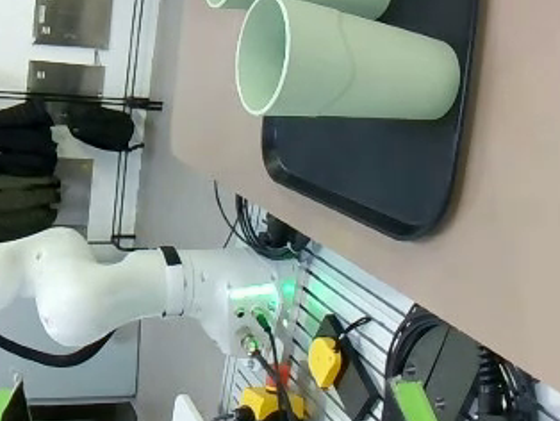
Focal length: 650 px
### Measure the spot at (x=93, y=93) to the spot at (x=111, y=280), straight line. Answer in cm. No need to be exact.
Estimated: 354 centimetres.

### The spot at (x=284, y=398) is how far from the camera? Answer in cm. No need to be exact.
Estimated at 96 centimetres.

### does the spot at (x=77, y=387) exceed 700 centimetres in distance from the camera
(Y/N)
N

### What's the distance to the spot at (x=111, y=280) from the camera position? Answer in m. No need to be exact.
0.93 metres.

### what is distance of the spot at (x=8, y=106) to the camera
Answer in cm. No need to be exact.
I'd say 400 centimetres.

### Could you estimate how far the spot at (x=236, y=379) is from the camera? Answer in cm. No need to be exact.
Estimated at 113 centimetres.

